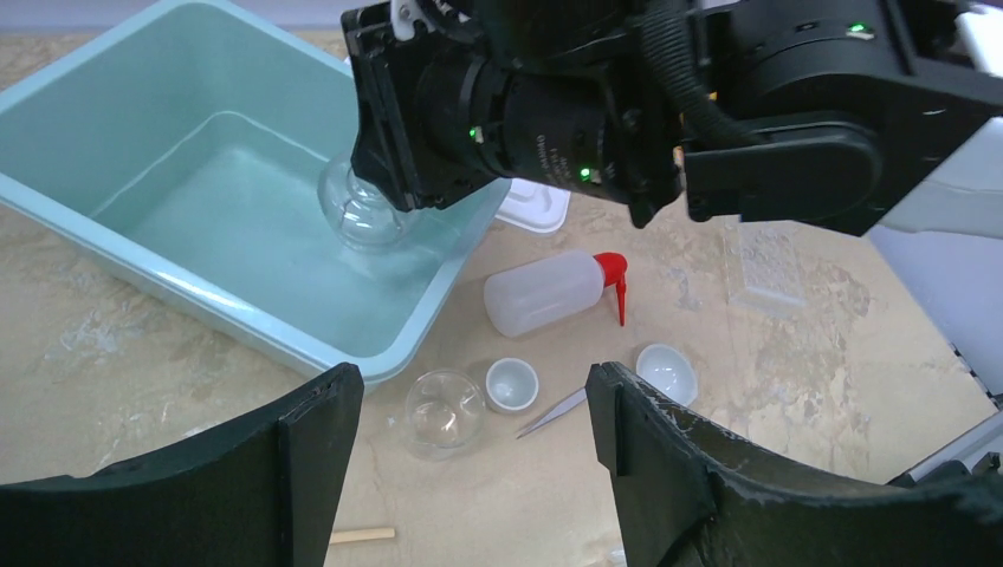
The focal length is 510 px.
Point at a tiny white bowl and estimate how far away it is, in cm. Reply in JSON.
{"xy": [513, 383], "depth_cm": 43.0}
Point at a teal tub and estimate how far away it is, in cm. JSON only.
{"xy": [172, 132], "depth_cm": 41.6}
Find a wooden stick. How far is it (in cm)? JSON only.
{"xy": [381, 532], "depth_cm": 36.9}
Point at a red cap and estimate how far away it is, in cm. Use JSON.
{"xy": [610, 260], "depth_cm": 50.7}
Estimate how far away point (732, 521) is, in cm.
6.4
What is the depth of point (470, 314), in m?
0.480
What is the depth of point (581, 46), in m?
0.154
